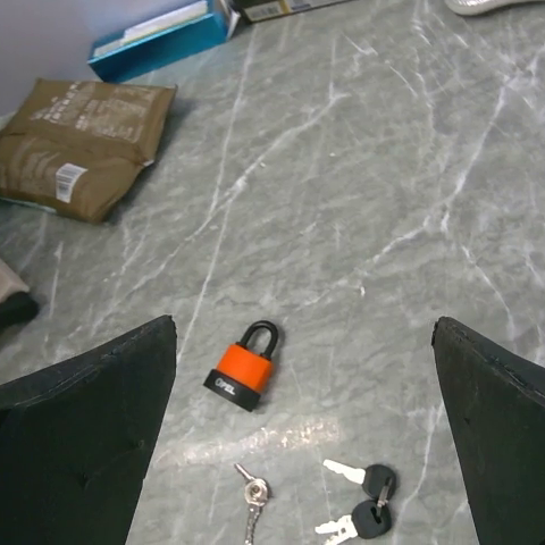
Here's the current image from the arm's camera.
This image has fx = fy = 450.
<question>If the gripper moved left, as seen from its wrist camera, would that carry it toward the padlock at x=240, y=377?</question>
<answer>yes</answer>
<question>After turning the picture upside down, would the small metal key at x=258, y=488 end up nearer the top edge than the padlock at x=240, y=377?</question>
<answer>yes</answer>
